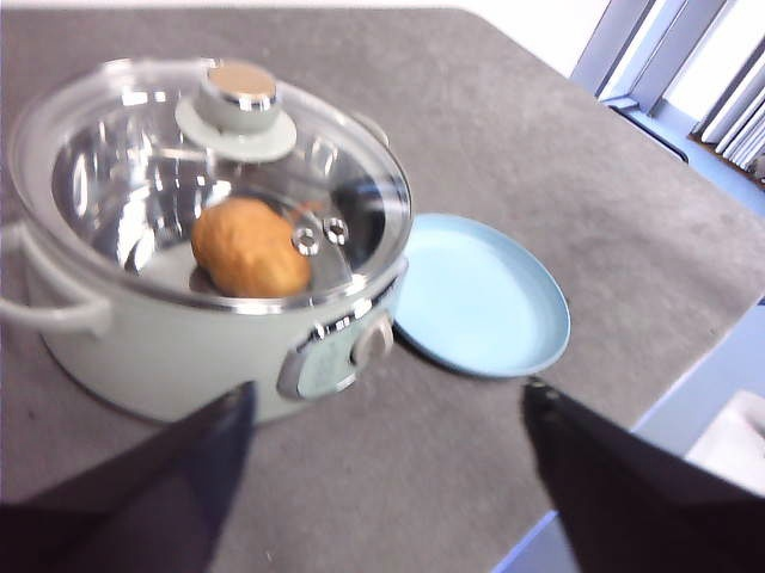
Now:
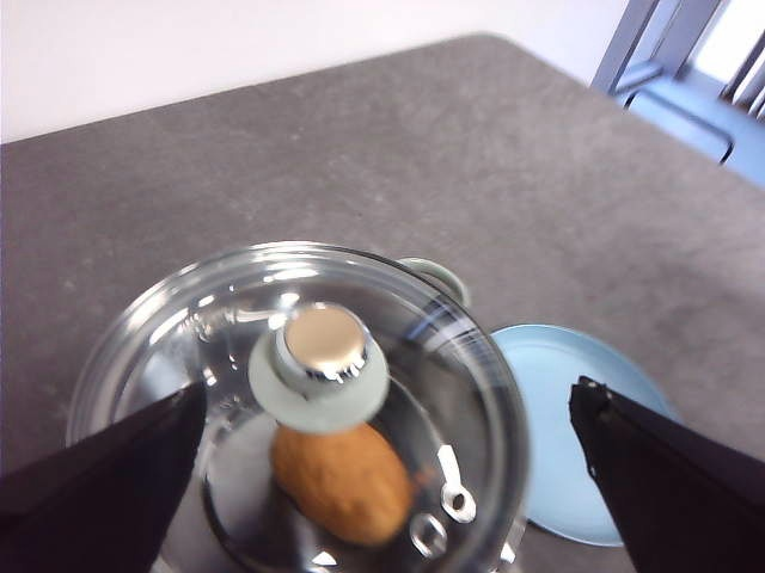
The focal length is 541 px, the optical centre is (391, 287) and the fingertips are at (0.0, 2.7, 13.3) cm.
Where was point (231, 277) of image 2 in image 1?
[179, 85]
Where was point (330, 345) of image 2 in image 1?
[246, 86]
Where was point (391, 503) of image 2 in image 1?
[290, 265]
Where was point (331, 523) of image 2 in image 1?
[236, 277]
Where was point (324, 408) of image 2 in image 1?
[235, 143]
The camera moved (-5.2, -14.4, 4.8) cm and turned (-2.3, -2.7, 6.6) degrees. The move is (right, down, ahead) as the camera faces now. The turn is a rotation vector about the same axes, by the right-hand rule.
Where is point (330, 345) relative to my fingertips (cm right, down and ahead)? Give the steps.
Same point in image 1: (246, 86)
Lens distortion: small
With the camera's turn undone = (246, 86) rotated by (2.3, 2.7, -6.6) degrees = (248, 80)
Disparity in y = 80 - 345 = -265 px
Pixels from centre = 80 - 287 = -207 px
Depth = (focal length * move down - pixels from centre * move ahead) / disparity = (541 * (-14.4) - (-207) * 4.8) / (-265) = (-7790.4 - (-993.6)) / (-265) = -6796.8 / (-265) = 25.6 cm
Right of the camera = (x - centre x) * depth / focal length = (330 - 391) * 25.6 / 541 = -2.9 cm
Down from the camera = (y - centre y) * depth / focal length = (345 - 287) * 25.6 / 541 = 2.7 cm
Offset = (right, down, depth) - fingertips = (-2.9, 2.7, 25.6) - (0.0, 2.7, 13.3) = (-2.9, 0.0, 12.3) cm
Between the fingers? no
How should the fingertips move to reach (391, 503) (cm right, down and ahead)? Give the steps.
Same point in image 1: (290, 265)
Lens distortion: small
With the camera's turn undone = (290, 265) rotated by (2.3, 2.7, -6.6) degrees = (313, 254)
Disparity in y = 254 - 503 = -249 px
Pixels from centre = 254 - 287 = -33 px
Depth = (focal length * move down - pixels from centre * move ahead) / disparity = (541 * (-14.4) - (-33) * 4.8) / (-249) = (-7790.4 - (-158.4)) / (-249) = -7632 / (-249) = 30.7 cm
Right of the camera = (x - centre x) * depth / focal length = (391 - 391) * 30.7 / 541 = 0.0 cm
Down from the camera = (y - centre y) * depth / focal length = (503 - 287) * 30.7 / 541 = 12.3 cm
Offset = (right, down, depth) - fingertips = (0.0, 12.3, 30.7) - (0.0, 2.7, 13.3) = (0.0, 9.6, 17.4) cm
Between the fingers? no
